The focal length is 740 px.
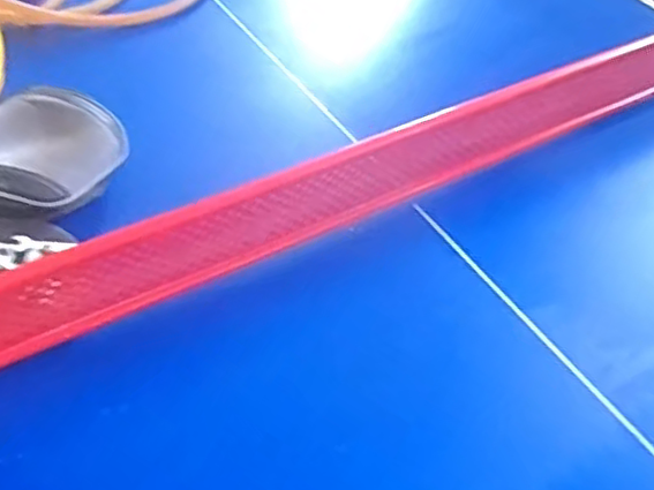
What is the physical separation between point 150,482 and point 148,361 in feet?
0.453

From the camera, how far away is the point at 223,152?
1.352 metres

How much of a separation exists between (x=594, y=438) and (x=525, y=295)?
209mm

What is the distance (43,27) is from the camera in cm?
128.7

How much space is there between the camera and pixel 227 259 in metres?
0.898

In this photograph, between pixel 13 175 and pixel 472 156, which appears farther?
pixel 472 156

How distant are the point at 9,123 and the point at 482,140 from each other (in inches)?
26.04

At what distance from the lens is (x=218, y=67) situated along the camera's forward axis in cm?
135.8

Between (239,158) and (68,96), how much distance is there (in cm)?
36.9

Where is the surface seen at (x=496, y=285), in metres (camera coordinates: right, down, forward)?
(0.220, 0.051, 0.987)

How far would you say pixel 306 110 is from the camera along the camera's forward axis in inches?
53.21

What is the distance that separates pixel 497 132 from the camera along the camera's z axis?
1039 millimetres

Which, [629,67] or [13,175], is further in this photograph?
[629,67]

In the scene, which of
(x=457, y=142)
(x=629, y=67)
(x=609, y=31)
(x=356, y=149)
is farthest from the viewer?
(x=609, y=31)

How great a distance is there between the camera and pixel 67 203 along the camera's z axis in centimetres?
91.9

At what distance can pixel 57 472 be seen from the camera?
33.11 inches

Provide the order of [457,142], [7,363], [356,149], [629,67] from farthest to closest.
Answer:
[629,67] > [457,142] > [356,149] > [7,363]

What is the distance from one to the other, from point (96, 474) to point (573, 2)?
1.125 metres

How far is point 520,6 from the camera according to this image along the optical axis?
1.421 metres

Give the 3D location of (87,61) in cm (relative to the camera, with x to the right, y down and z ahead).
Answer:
(-44.0, -33.6, 131.5)

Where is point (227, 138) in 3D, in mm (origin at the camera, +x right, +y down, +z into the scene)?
(-185, -198, 1353)

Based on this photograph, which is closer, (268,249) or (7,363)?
(7,363)
